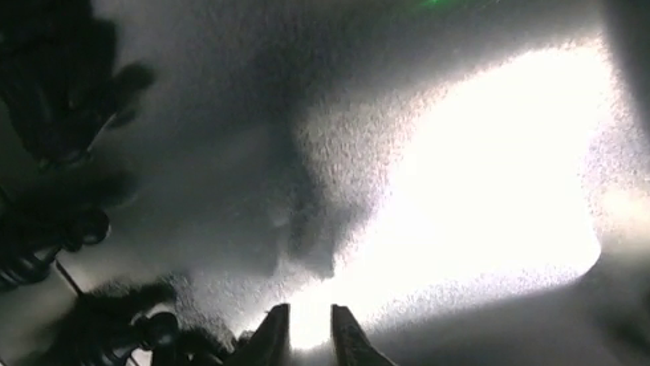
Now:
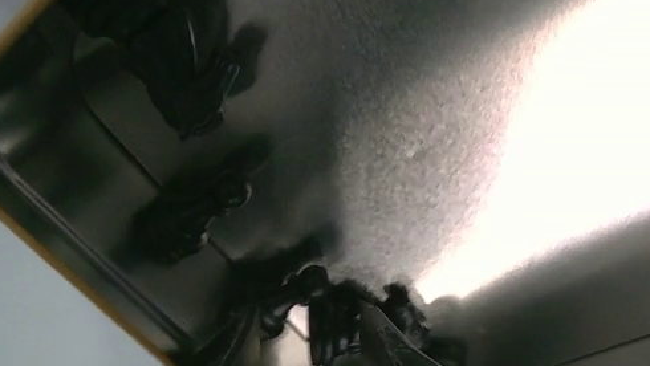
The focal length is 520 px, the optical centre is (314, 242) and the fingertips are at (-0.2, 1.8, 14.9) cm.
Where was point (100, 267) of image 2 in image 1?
out of view
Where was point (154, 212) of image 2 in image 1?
out of view
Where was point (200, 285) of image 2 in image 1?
[35, 316]
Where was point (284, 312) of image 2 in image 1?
[126, 353]
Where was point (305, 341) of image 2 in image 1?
out of view
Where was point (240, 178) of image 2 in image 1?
[100, 216]
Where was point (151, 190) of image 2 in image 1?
[0, 204]
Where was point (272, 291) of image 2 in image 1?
[116, 330]
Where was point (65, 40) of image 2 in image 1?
out of view
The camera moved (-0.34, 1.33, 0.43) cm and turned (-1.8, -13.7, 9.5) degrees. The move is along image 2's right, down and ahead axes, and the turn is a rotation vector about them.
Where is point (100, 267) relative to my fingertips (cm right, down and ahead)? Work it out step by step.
In image 1: out of view, so can't triangulate
Estimated depth ~ 13.2 cm
Right of the camera = (x - centre x) * depth / focal length = (100 - 314) * 13.2 / 520 = -5.4 cm
Down from the camera = (y - centre y) * depth / focal length = (267 - 242) * 13.2 / 520 = 0.6 cm
Offset = (right, down, depth) - fingertips = (-5.4, 0.6, 13.2) - (-0.2, 1.8, 14.9) = (-5.2, -1.2, -1.7) cm
Is that point where the fingertips would close? no
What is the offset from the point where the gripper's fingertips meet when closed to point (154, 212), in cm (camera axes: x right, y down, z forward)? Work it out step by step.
In image 1: out of view, so can't triangulate
Estimated depth ~ 15.5 cm
Right of the camera = (x - centre x) * depth / focal length = (154 - 314) * 15.5 / 520 = -4.8 cm
Down from the camera = (y - centre y) * depth / focal length = (212 - 242) * 15.5 / 520 = -0.9 cm
Offset = (right, down, depth) - fingertips = (-4.8, -0.9, 15.5) - (-0.2, 1.8, 14.9) = (-4.6, -2.7, 0.6) cm
Is that point where the fingertips would close? no
